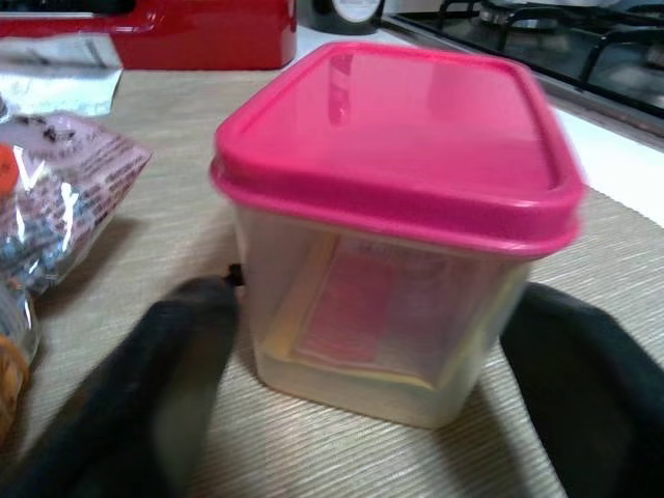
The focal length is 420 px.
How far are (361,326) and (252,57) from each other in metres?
0.30

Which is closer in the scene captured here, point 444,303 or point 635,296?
point 444,303

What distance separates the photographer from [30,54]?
0.864ft

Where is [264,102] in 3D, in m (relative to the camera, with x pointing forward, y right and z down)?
(0.091, -0.016, -0.032)

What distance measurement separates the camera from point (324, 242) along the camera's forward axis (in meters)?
0.07

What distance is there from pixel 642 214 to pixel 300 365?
0.18m

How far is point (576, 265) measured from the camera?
0.522 feet

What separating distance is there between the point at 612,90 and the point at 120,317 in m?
0.35

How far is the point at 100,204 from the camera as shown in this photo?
0.12m

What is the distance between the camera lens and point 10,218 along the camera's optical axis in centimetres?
10.0

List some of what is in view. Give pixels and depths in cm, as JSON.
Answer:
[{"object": "tub", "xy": [398, 223], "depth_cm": 6.6}]

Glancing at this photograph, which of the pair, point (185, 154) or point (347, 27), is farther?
point (347, 27)

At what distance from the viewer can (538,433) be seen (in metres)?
0.09

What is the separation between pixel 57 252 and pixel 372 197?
0.09 meters

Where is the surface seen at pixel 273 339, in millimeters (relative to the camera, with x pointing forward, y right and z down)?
(93, -14, 20)

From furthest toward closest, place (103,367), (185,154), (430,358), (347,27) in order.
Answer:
(347,27) > (185,154) > (430,358) > (103,367)

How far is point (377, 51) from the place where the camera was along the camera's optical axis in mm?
134

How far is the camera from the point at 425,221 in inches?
2.56
